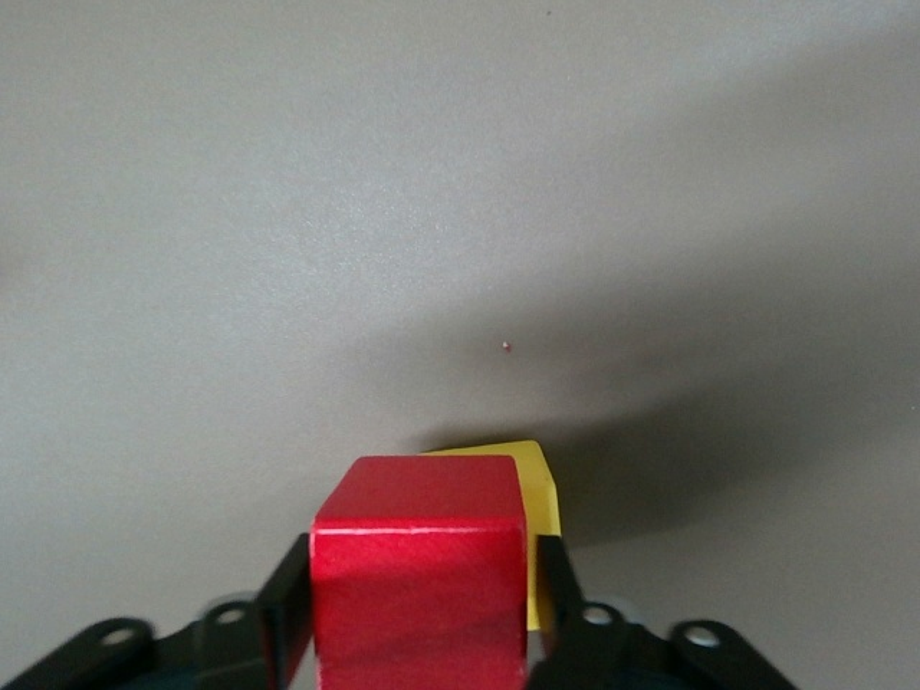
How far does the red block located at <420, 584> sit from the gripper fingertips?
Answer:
Roughly 3.7 cm.
